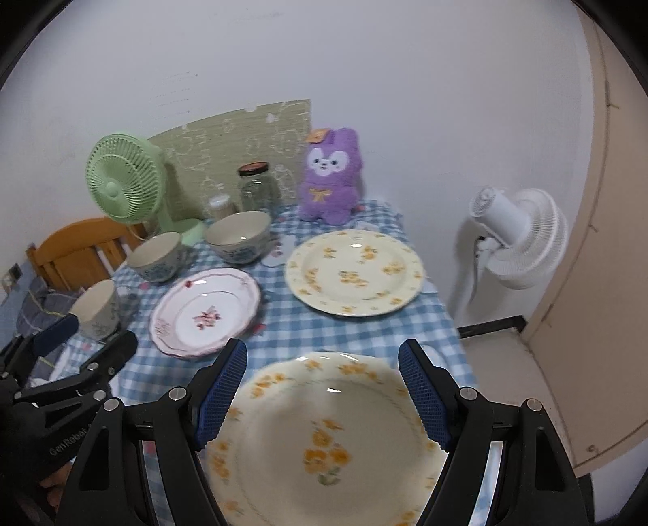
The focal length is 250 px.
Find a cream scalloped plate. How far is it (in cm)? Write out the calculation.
Location: (345, 272)
Opposite edges: (285, 273), (424, 273)
Span in the image = 424 - 285 = 139 px
Actual span: about 20.4 cm
Depth = focal length * actual span / span in the image = 250 * 20.4 / 139 = 36.7 cm
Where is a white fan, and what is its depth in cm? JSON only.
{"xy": [527, 245], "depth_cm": 44.9}
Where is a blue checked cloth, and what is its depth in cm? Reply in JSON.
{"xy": [286, 331], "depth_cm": 32.0}
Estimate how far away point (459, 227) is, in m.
0.689
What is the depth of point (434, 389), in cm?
7.7
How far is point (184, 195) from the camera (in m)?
0.594
